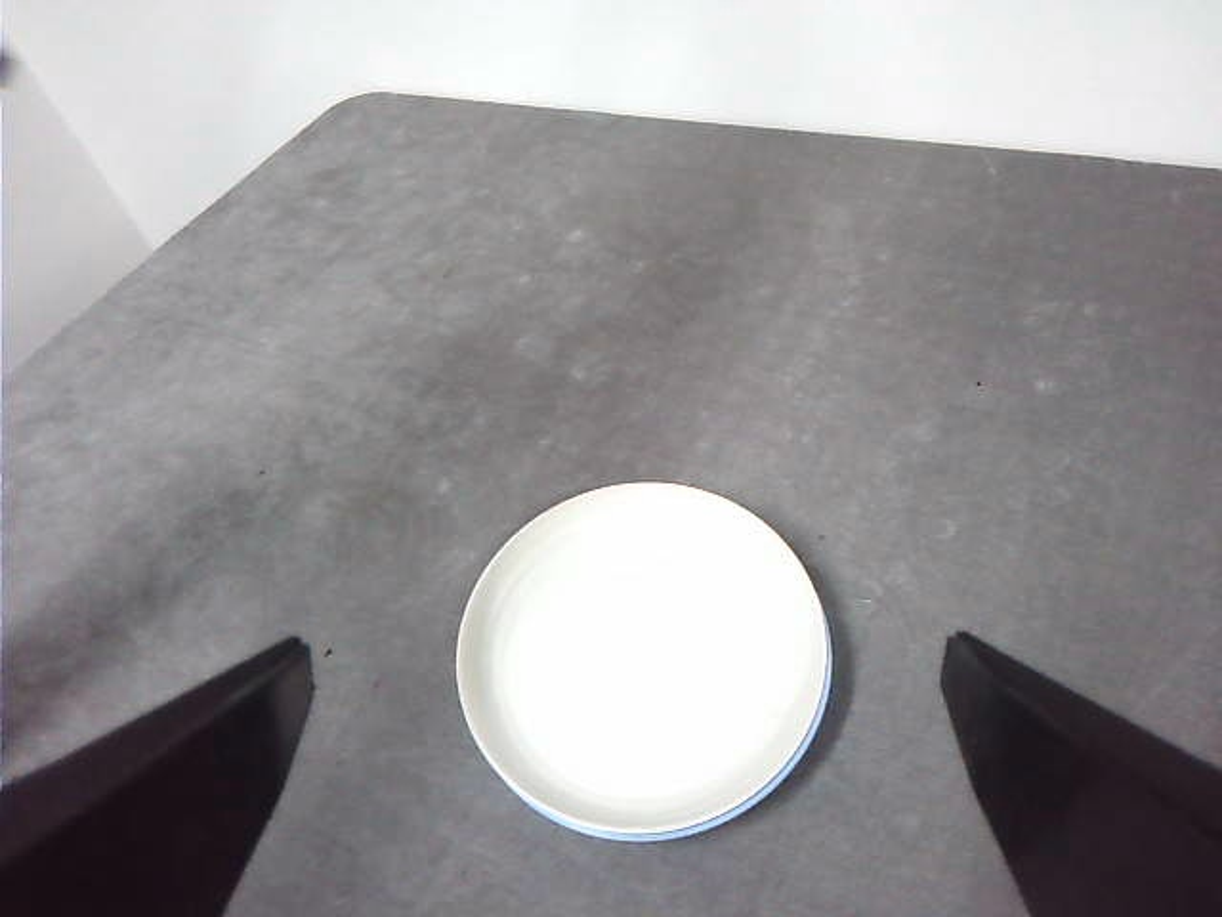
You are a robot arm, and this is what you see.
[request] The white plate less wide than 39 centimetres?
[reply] yes
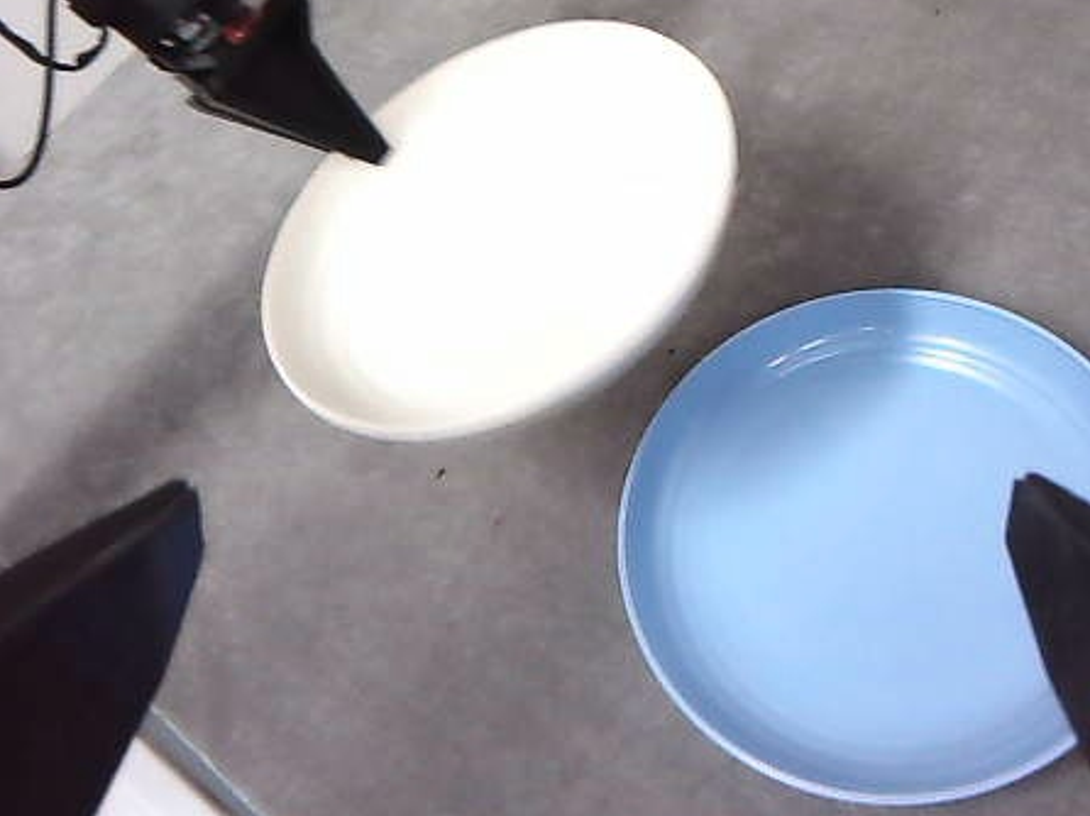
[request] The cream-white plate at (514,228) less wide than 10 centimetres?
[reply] no
